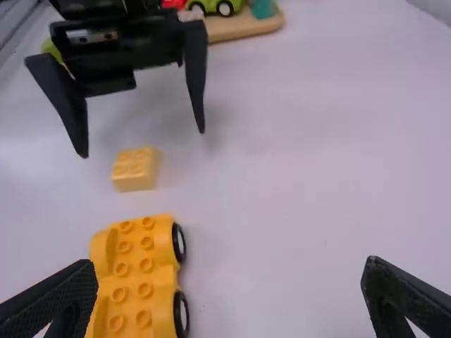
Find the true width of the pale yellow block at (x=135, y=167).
4.0 centimeters.
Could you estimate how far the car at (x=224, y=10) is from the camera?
45.3 centimeters.
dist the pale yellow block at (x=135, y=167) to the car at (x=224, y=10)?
34.5 centimeters.
